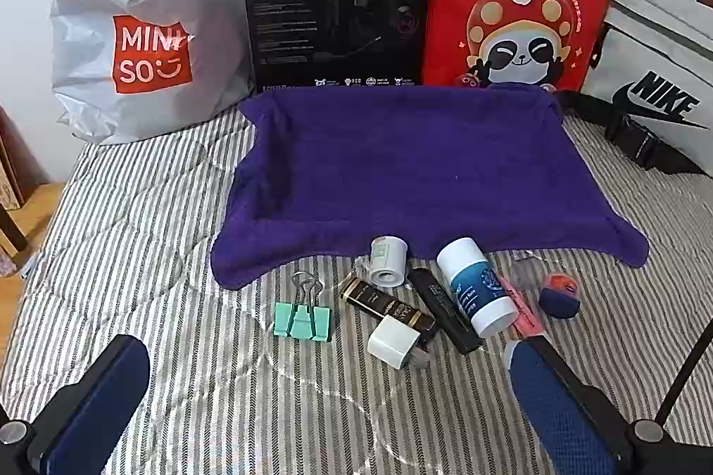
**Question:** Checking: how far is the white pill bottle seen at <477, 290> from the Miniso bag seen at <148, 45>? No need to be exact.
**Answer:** 38 cm

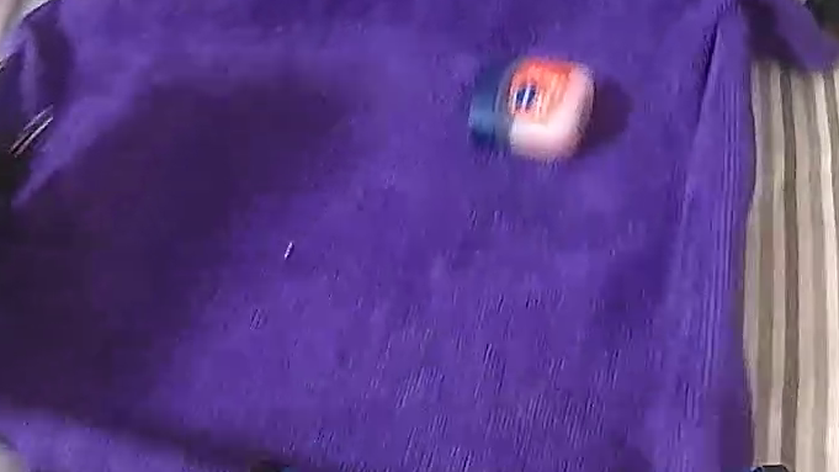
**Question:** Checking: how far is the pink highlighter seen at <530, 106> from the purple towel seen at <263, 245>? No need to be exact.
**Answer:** 10 cm

